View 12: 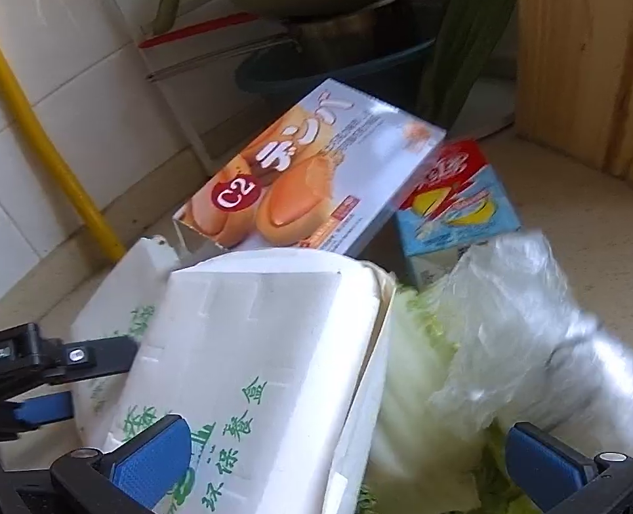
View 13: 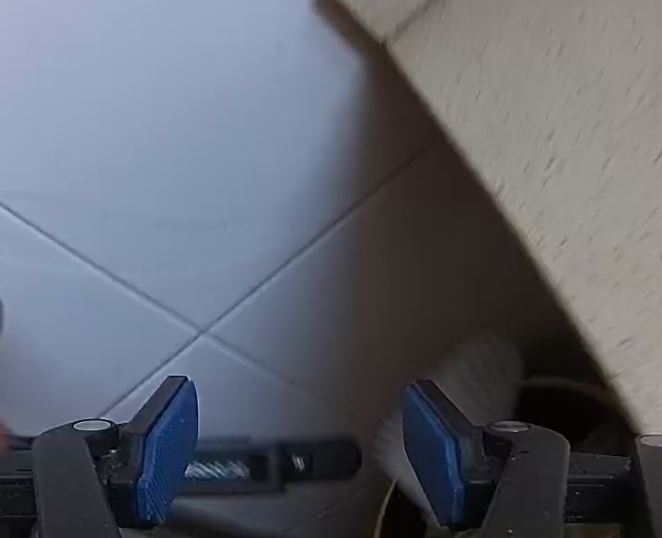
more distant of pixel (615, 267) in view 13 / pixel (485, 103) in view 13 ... Pixel (485, 103) in view 13.
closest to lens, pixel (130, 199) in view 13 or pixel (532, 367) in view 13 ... Pixel (130, 199) in view 13.
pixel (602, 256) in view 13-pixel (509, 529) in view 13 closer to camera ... Pixel (509, 529) in view 13.
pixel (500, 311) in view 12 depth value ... 13.0 cm.
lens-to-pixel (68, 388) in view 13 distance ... 45.4 cm.
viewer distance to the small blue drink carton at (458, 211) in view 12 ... 25.5 cm.
